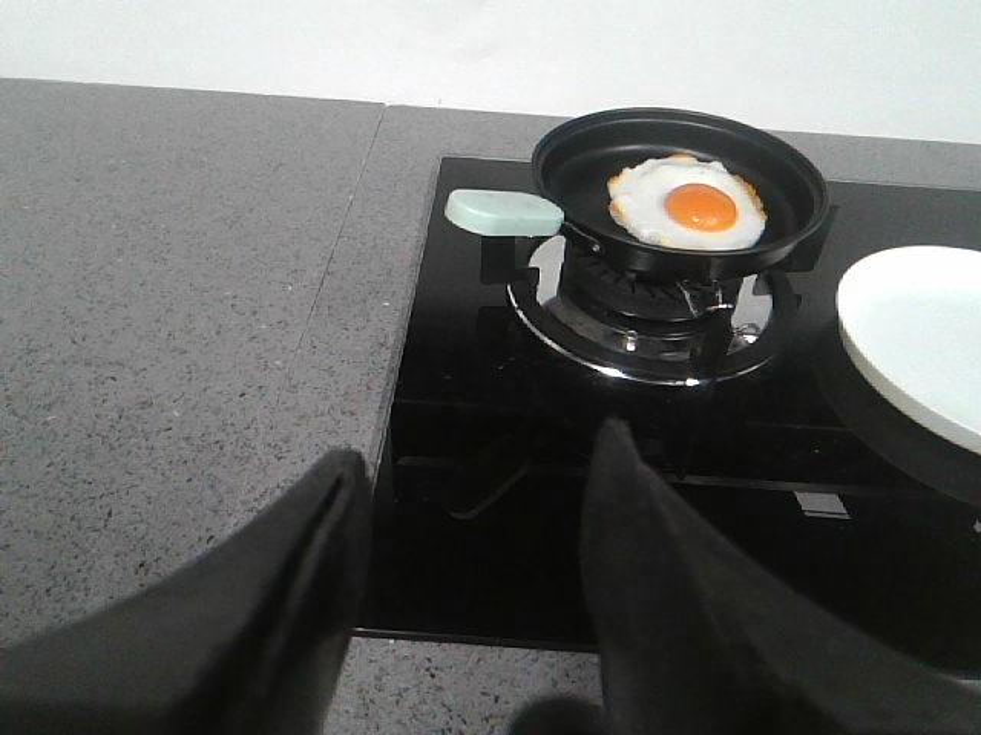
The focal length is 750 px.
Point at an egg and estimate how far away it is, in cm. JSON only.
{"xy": [682, 202], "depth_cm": 42.6}
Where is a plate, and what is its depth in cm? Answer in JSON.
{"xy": [908, 299], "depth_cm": 47.8}
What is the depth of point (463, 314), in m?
0.46
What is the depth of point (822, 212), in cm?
40.2
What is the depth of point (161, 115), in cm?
65.8
